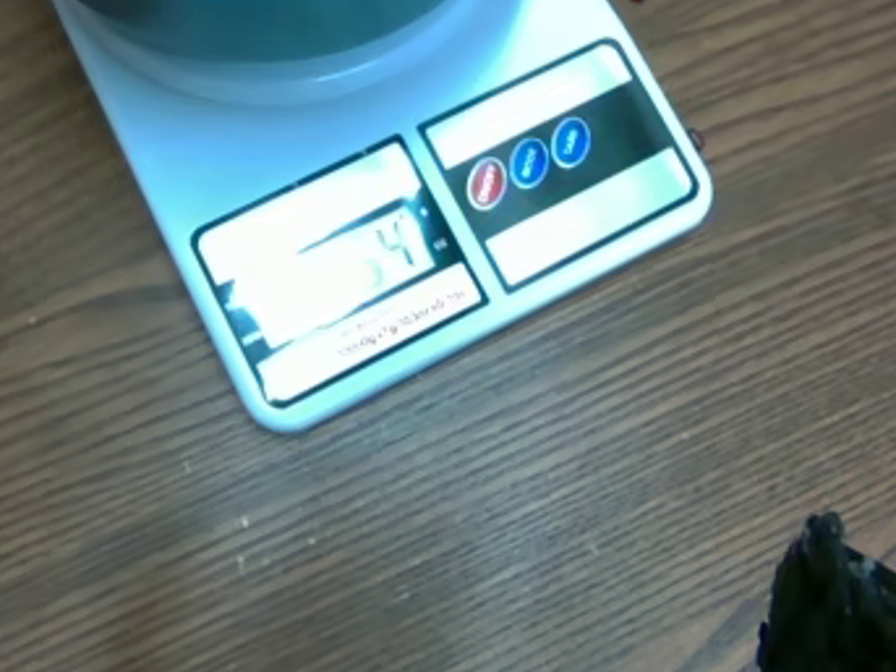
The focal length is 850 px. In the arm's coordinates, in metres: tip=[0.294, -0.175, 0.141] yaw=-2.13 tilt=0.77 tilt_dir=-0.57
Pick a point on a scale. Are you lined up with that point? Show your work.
Scale: pixel (400, 184)
Where the gripper would land, going straight down: (370, 564)
Gap right in the picture ≈ 0.007 m
Gap up in the picture ≈ 0.104 m
Picture right, in the arm's axes = (cos(yaw), sin(yaw)) = (cos(-2.13), sin(-2.13)) = (-0.531, -0.848)
Picture up, in the arm's axes = (-sin(yaw), cos(yaw)) = (0.848, -0.531)
Move = gap right × picture right + gap up × picture up = 0.007 × (-0.531, -0.848) + 0.104 × (0.848, -0.531) = (0.084, -0.061) m
Goal = tip + move = (0.294, -0.175) + (0.084, -0.061) = (0.378, -0.236) m
Distance to move = √(0.084² + (-0.061)²) = 0.104 m
Lined up (within 0.02 m)? 0.104 ≥ 0.02, so no
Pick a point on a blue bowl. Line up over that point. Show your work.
Blue bowl: pixel (309, 14)
Where the gripper would land, going straight down: (370, 564)
Gap right in the picture ≈ -0.016 m
Gap up in the picture ≈ 0.116 m
Picture right, in the arm's axes = (cos(yaw), sin(yaw)) = (cos(-2.13), sin(-2.13)) = (-0.531, -0.848)
Picture up, in the arm's axes = (-sin(yaw), cos(yaw)) = (0.848, -0.531)
Move = gap right × picture right + gap up × picture up = -0.016 × (-0.531, -0.848) + 0.116 × (0.848, -0.531) = (0.107, -0.048) m
Goal = tip + move = (0.294, -0.175) + (0.107, -0.048) = (0.401, -0.223) m
Distance to move = √(0.107² + (-0.048)²) = 0.117 m
Already lined up (within 0.02 m)? 0.117 ≥ 0.02, so no
